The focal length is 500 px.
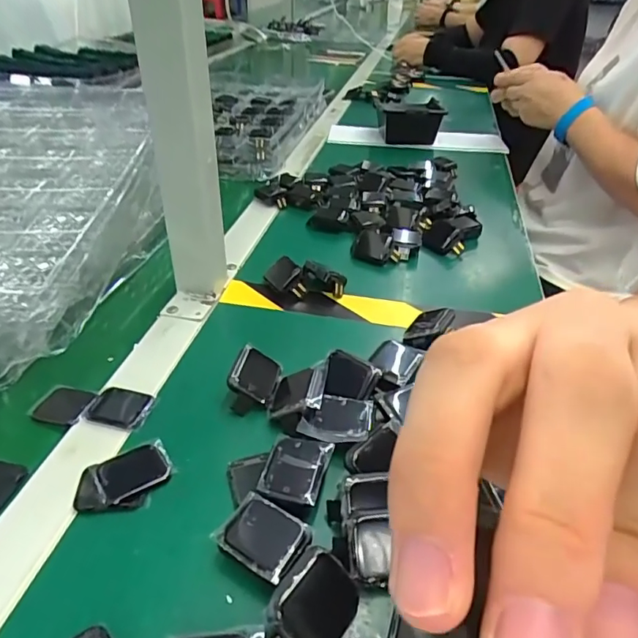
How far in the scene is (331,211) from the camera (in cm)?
59.2

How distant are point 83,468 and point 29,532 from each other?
1.68 inches

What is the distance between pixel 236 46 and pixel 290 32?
253 millimetres

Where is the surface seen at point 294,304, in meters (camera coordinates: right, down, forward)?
(-0.023, -0.014, 0.468)

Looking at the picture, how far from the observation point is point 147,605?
252 millimetres

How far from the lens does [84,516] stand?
28.8cm

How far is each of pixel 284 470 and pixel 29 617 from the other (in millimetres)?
143

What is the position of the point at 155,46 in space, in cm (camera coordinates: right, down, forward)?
(-11.0, -18.4, 34.0)

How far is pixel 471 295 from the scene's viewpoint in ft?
2.11

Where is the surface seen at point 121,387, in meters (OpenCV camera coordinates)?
(-0.144, 0.050, 0.368)

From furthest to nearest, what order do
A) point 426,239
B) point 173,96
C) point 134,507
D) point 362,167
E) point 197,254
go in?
point 362,167, point 426,239, point 197,254, point 173,96, point 134,507

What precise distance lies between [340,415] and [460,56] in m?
1.28

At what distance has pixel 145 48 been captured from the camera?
1.125 ft

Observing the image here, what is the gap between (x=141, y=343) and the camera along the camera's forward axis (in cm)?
42.1

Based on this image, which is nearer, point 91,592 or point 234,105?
point 91,592

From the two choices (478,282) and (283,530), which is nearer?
(283,530)

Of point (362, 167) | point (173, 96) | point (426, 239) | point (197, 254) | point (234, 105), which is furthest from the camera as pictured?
point (234, 105)

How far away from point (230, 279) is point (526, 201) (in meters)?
0.62

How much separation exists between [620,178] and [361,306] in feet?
1.47

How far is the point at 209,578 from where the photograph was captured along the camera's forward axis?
26.4cm

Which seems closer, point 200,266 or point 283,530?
point 283,530

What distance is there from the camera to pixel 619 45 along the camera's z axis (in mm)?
711

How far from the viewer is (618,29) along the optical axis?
73.9 centimetres
